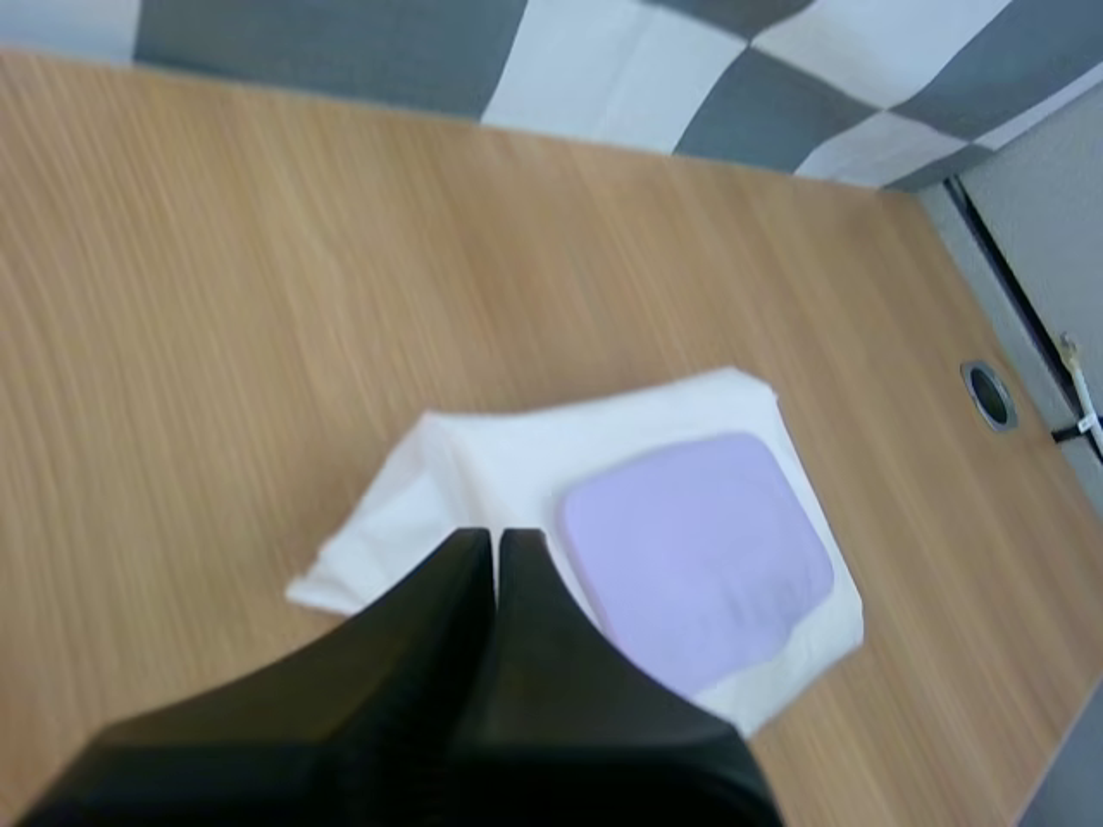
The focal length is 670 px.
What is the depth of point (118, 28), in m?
0.236
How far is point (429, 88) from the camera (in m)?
0.322
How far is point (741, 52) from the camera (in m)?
0.388
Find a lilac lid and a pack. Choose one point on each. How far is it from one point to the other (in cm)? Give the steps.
Lilac lid: pixel (698, 552), depth ~ 20.8 cm
Pack: pixel (467, 485), depth ~ 19.7 cm
Gap across the image ~ 7.3 cm
Depth gap = 20.8 - 19.7 = 1.1 cm
Straight-line distance = sqrt(gap across the image**2 + depth gap**2) = sqrt(7.3**2 + 1.1**2) = 7.4 cm
